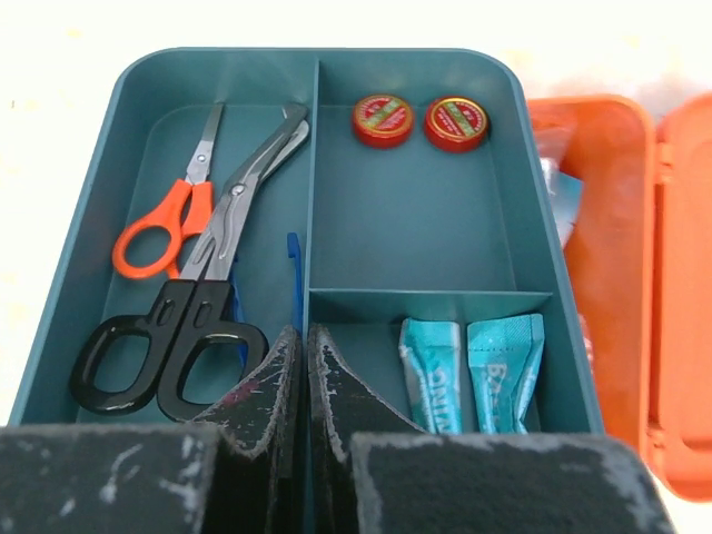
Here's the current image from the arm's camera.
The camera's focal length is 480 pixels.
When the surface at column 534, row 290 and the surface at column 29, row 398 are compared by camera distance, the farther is the surface at column 534, row 290.
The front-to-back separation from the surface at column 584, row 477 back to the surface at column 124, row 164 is 14.2 cm.
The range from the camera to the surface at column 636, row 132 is 24.7 cm.
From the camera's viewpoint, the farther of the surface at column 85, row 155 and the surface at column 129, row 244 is the surface at column 85, row 155.
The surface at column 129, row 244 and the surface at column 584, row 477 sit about 17.2 cm from each other.
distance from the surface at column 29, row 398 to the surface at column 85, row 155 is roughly 33.4 cm
